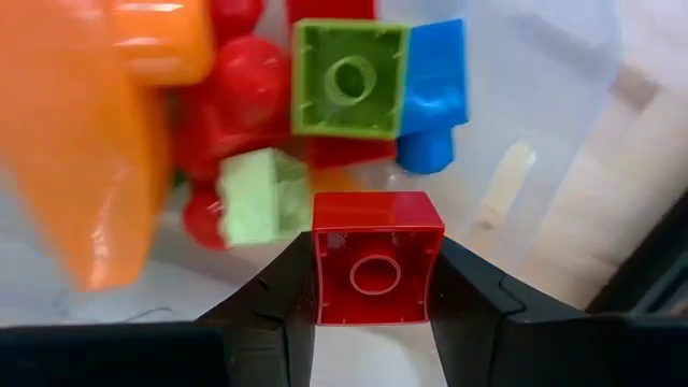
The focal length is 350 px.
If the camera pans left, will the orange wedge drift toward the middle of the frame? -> yes
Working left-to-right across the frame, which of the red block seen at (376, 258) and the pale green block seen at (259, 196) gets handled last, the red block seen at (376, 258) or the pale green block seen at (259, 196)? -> the red block
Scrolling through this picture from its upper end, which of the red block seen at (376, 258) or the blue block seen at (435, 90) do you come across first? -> the blue block
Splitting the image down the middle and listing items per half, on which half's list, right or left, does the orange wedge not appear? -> right
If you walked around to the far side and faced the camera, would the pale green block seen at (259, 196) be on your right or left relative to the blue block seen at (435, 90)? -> right
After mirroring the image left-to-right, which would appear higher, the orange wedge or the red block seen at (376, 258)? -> the orange wedge
